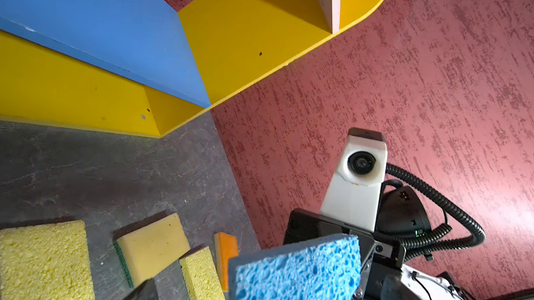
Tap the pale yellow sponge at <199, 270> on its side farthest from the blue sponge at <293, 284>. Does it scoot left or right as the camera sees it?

right

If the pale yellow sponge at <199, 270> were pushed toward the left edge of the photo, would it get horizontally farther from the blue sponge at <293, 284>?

yes

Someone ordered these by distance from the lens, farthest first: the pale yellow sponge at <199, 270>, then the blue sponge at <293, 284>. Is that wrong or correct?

correct

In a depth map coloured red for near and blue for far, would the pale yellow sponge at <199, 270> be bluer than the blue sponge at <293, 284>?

yes

